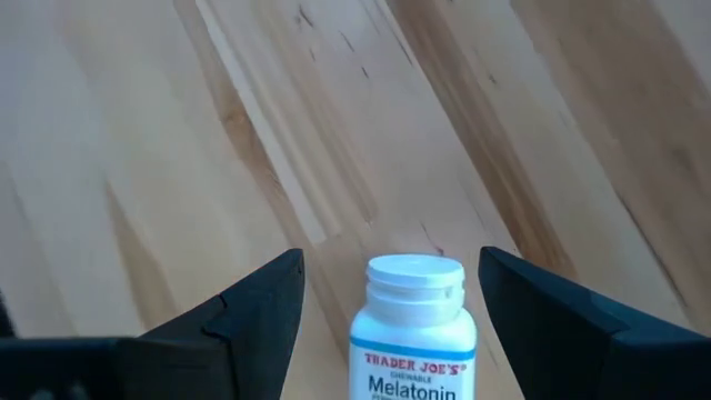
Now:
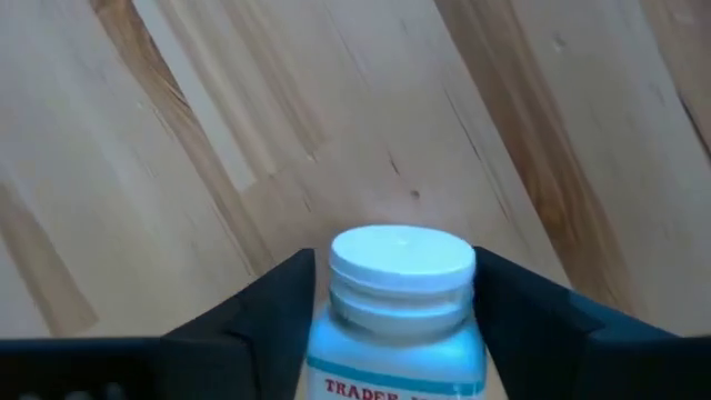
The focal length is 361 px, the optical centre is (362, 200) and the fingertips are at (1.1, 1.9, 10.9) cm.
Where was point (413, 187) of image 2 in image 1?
[439, 246]
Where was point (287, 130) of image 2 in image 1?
[351, 205]
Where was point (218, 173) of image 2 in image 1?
[299, 233]
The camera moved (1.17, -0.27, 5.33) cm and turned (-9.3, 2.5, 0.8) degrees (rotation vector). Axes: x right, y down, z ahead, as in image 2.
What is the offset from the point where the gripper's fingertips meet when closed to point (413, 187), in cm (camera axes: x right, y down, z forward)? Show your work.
In image 1: (439, 246)
Lens distortion: small
With the camera's turn undone = (439, 246) rotated by (9.3, -2.5, -0.8) degrees = (422, 186)
Disparity in x = 422 − 413 = 9 px, too small to triangulate
Depth by eye ≈ 11.4 cm
Right of the camera = (x − centre x) × depth / focal length = (413 − 362) × 11.4 / 361 = 1.6 cm
Down from the camera = (y − centre y) × depth / focal length = (187 − 200) × 11.4 / 361 = -0.4 cm
From the fingertips = (right, down, depth) − fingertips = (1.6, -0.4, 11.4) − (1.1, 1.9, 10.9) = (0.5, -2.3, 0.5) cm
Between the fingers? no
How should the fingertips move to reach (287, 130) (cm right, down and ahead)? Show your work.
In image 1: (351, 205)
Lens distortion: small
With the camera's turn undone = (351, 205) rotated by (9.3, -2.5, -0.8) degrees = (335, 146)
Disparity in x = 335 − 287 = 48 px
Pixels from centre = 335 − 362 = -27 px
Depth = (focal length × move right − pixels from centre × move ahead) / disparity = (361 × 1.17 − (-27) × 5.33) / 48 = (422.37 − (-143.91)) / 48 = 566.28 / 48 = 11.8 cm
Right of the camera = (x − centre x) × depth / focal length = (287 − 362) × 11.8 / 361 = -2.5 cm
Down from the camera = (y − centre y) × depth / focal length = (130 − 200) × 11.8 / 361 = -2.3 cm
From the fingertips = (right, down, depth) − fingertips = (-2.5, -2.3, 11.8) − (1.1, 1.9, 10.9) = (-3.6, -4.2, 0.9) cm
Between the fingers? no
